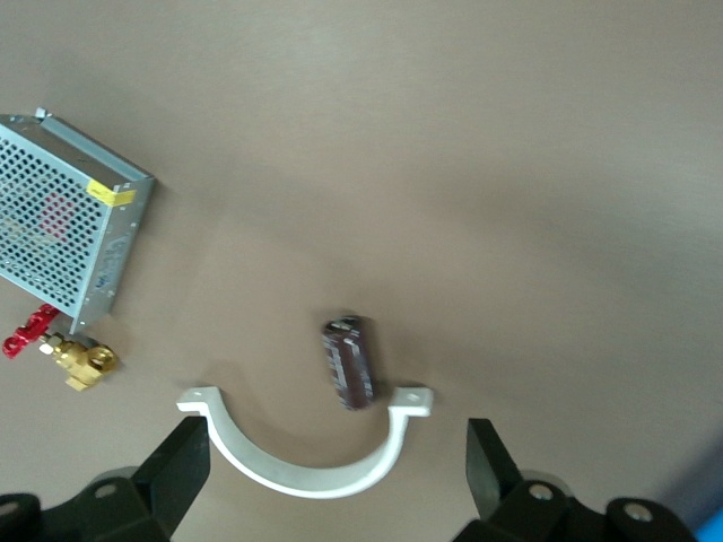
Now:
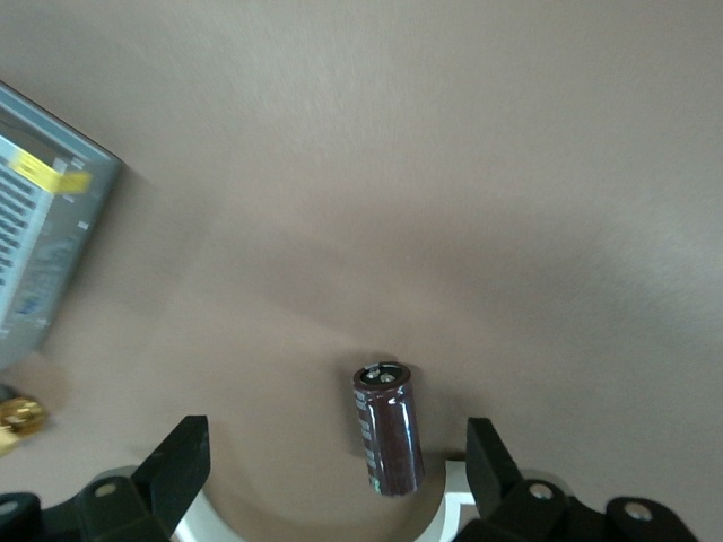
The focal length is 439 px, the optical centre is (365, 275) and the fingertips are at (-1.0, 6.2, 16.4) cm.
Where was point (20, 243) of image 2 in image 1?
[93, 240]
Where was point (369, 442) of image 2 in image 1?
[336, 371]
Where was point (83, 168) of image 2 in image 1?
[129, 187]
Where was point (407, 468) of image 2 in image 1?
[363, 389]
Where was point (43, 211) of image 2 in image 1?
[106, 218]
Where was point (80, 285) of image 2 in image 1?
[134, 266]
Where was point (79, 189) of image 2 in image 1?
[128, 200]
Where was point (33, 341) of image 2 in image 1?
[105, 306]
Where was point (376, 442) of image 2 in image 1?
[341, 372]
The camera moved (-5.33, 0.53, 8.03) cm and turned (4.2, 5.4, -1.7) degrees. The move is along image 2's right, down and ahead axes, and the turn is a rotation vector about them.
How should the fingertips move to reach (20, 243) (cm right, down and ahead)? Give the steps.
In image 1: (93, 240)
Lens distortion: small, but there's too little parallax to triangulate reliably
Depth ≈ 19.6 cm
Right of the camera ≈ -15.6 cm
Down from the camera ≈ -1.5 cm
Offset = (right, down, depth) - fingertips = (-15.6, -1.5, 19.6) - (-1.0, 6.2, 16.4) = (-14.6, -7.7, 3.2) cm
Would the fingertips close on that exact spot? no
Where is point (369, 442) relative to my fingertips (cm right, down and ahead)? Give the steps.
In image 1: (336, 371)
Lens distortion: small
Corrected for the turn = (336, 371) rotated by (-4.2, -5.4, 1.7) degrees = (290, 405)
Shift in x = 290 - 369 = -79 px
Pixels from centre = 290 - 365 = -75 px
Depth = (focal length × move right - pixels from centre × move ahead) / shift = (439 × (-5.33) - (-75) × 8.03) / (-79) = (-2339.87 - (-602.25)) / (-79) = -1737.62 / (-79) = 22.0 cm
Right of the camera = (x - centre x) × depth / focal length = (369 - 365) × 22.0 / 439 = 0.2 cm
Down from the camera = (y - centre y) × depth / focal length = (442 - 275) × 22.0 / 439 = 8.4 cm
Offset = (right, down, depth) - fingertips = (0.2, 8.4, 22.0) - (-1.0, 6.2, 16.4) = (1.2, 2.2, 5.6) cm
Would the fingertips close on that exact spot? no
